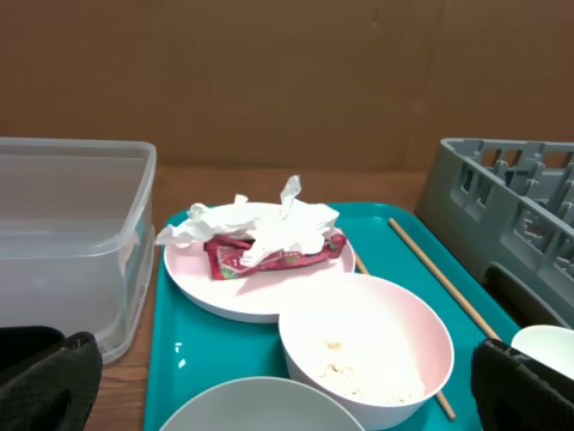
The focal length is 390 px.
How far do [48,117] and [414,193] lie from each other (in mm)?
554

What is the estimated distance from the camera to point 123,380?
0.275 m

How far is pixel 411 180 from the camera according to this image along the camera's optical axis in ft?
2.108

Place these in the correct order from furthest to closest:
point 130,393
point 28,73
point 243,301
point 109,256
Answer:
point 28,73 → point 243,301 → point 130,393 → point 109,256

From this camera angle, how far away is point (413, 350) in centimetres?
29.4

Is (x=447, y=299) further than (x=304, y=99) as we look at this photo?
No

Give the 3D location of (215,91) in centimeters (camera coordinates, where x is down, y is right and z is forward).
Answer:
(-18.1, -10.4, 56.7)

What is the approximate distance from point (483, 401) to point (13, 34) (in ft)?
2.094

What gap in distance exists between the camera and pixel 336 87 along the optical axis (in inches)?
23.09

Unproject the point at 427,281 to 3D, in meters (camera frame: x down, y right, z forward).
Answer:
(0.069, 0.146, 0.402)

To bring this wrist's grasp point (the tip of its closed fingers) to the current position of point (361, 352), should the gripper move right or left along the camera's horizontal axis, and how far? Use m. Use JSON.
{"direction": "right", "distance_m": 0.058}

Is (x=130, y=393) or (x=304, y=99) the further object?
(x=304, y=99)

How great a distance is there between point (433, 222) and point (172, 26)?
430 millimetres

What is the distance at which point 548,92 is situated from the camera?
640 millimetres

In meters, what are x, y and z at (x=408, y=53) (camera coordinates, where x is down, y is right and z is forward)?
(-0.241, 0.180, 0.575)

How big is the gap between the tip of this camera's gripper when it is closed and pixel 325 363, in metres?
0.206

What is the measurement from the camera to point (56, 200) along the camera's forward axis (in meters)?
0.399

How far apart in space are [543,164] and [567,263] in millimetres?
273

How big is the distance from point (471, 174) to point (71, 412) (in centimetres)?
45.2

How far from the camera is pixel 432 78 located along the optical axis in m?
0.599

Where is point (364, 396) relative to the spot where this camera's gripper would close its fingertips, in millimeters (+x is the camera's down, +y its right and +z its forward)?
(85, 51, 159)

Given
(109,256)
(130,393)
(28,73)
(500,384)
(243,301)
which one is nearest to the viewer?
(500,384)

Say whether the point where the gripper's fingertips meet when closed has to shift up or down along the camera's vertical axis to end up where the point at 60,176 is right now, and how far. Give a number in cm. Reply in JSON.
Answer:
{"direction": "up", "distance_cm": 7.3}

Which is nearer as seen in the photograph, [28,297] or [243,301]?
[28,297]

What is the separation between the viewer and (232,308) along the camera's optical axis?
317 mm

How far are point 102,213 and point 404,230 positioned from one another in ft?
1.154

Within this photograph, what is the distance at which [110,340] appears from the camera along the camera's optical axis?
0.931 feet
